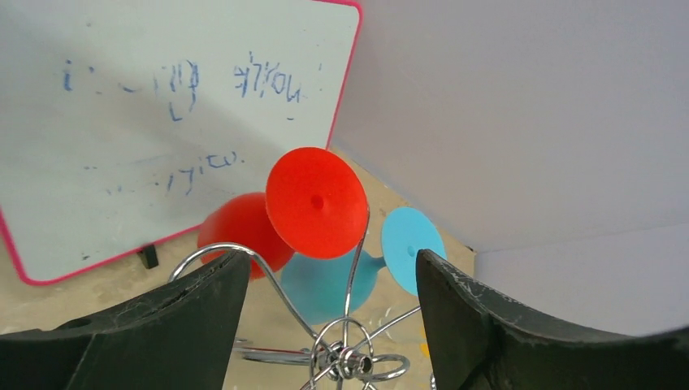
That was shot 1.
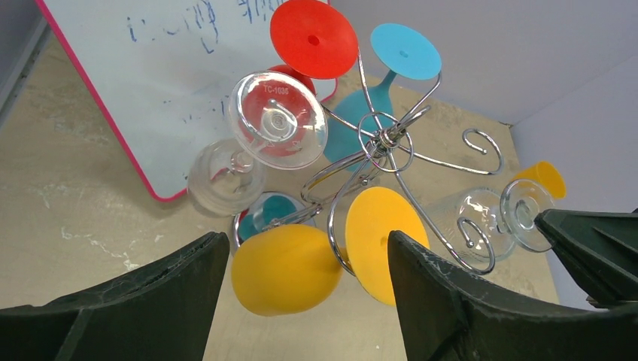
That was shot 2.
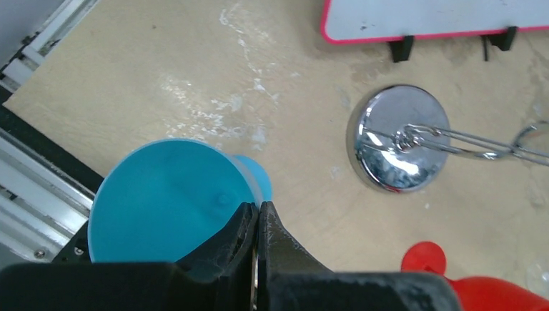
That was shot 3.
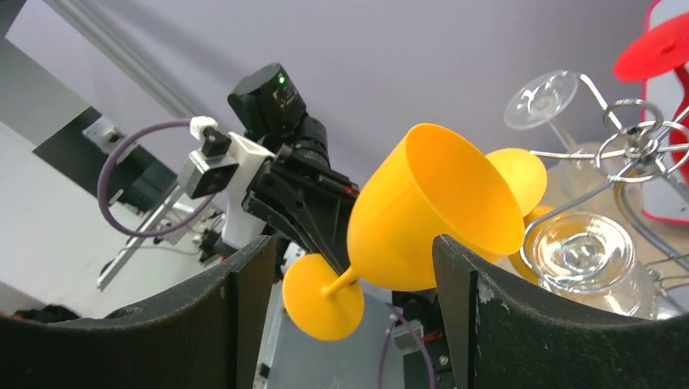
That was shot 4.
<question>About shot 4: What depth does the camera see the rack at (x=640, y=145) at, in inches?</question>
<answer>Around 9.9 in.</answer>
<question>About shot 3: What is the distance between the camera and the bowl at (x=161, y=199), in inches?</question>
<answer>Around 6.9 in.</answer>
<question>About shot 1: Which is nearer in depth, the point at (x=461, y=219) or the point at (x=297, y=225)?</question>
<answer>The point at (x=297, y=225).</answer>
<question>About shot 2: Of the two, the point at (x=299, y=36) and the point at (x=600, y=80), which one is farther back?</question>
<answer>The point at (x=600, y=80).</answer>
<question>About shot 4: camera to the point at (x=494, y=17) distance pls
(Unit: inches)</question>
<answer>Around 24.2 in.</answer>
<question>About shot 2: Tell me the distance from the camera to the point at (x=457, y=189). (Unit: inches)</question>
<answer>Around 30.3 in.</answer>
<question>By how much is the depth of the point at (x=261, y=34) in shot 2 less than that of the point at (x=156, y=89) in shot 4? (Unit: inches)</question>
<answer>9.4 in.</answer>
